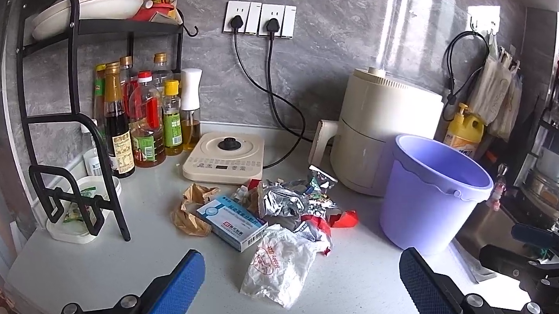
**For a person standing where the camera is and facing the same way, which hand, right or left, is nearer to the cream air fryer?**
right

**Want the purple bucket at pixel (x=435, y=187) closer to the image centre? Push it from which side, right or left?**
right

